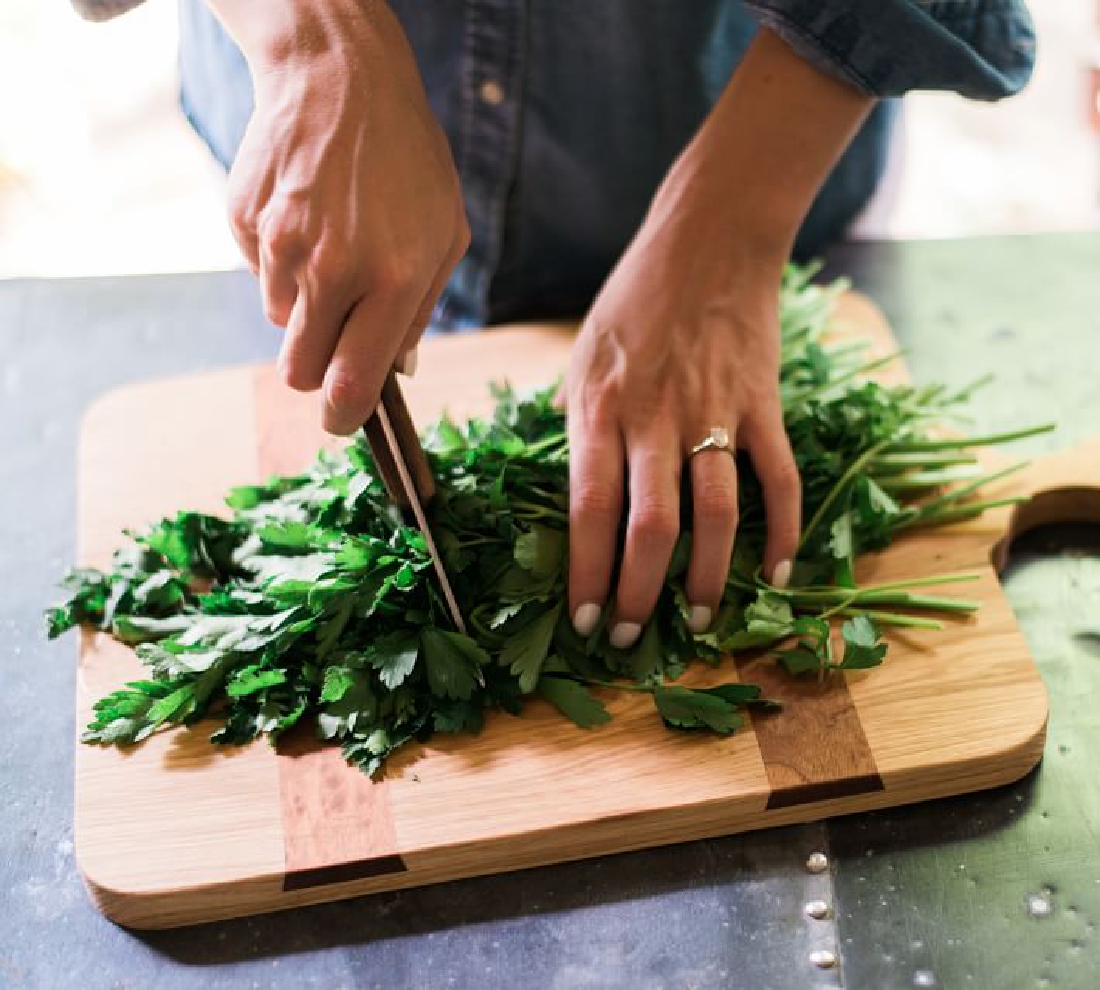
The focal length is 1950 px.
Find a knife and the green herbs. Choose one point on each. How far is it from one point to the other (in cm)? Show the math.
Knife: pixel (406, 473), depth ≈ 68.4 cm
Green herbs: pixel (504, 555), depth ≈ 71.0 cm
Gap in the image plane ≈ 4.5 cm
Depth gap = 71.0 - 68.4 = 2.6 cm
Distance = sqrt(gap in the image plane^2 + depth gap^2) = sqrt(4.5^2 + 2.6^2) = 5.2 cm
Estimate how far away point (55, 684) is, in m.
0.74
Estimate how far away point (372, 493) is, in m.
0.72
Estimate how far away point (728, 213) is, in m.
0.74
